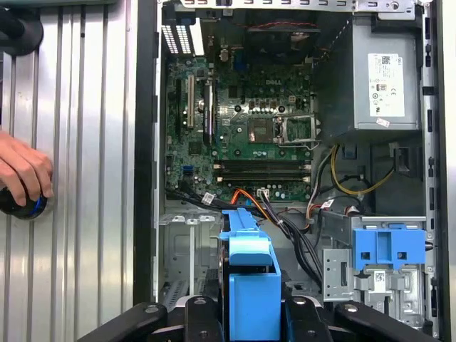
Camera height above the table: 0.486 meters
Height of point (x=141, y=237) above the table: 0.171 meters
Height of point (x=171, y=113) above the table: 0.017 meters
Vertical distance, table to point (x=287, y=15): 0.158 meters
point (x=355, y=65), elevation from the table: 0.150 meters
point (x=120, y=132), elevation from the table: 0.000 meters
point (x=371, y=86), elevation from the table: 0.150 meters
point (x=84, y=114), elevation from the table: 0.000 meters
